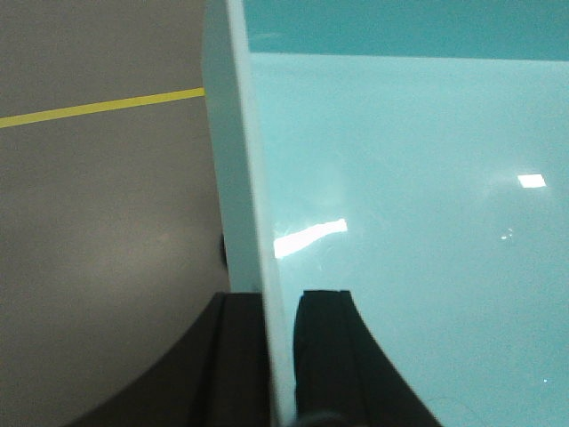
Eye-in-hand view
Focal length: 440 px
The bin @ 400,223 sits 22 centimetres from the camera.
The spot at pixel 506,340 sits 22 centimetres from the camera.
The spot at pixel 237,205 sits 13 centimetres from the camera.
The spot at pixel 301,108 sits 22 centimetres from the camera.
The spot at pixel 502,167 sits 25 centimetres from the camera.
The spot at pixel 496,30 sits 24 centimetres from the camera.
